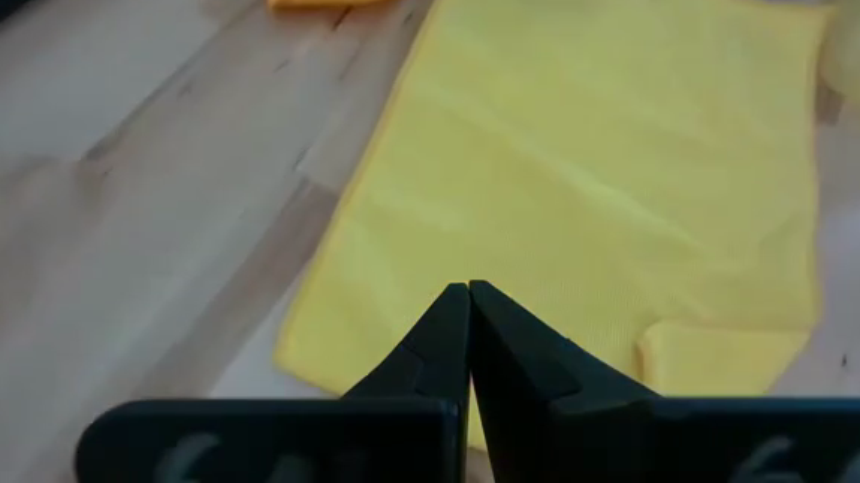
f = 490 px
Input: Project the fingertip-to-yellow towel near x=587, y=171 vector onto the approach axis: how long is it?
Output: Approximately 20.2 centimetres.
Input: teleop check: sideways distance from claw to the yellow towel near x=587, y=171?
Output: 9.4 centimetres to the right.
